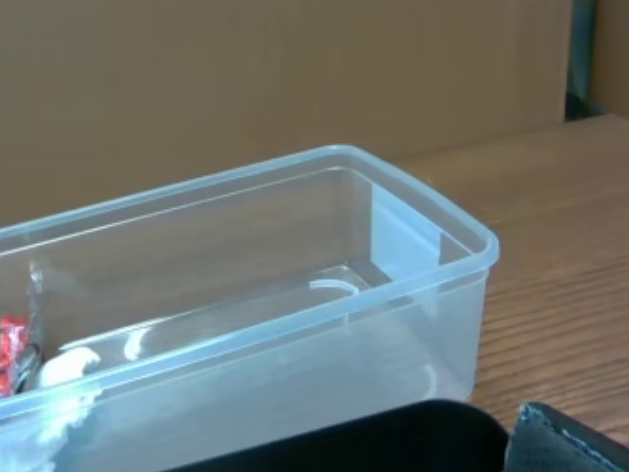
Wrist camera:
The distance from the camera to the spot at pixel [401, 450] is 30.0 cm.
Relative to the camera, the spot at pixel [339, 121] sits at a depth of 63.9 cm.
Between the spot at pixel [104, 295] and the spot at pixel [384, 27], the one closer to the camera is the spot at pixel [104, 295].
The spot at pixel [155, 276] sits 43.8 cm from the camera.
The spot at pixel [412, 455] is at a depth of 30.3 cm.
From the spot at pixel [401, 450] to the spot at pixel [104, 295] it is 23.8 cm.
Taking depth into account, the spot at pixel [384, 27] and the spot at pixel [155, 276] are 34.3 cm apart.
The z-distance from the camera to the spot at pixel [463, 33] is 64.1 cm.
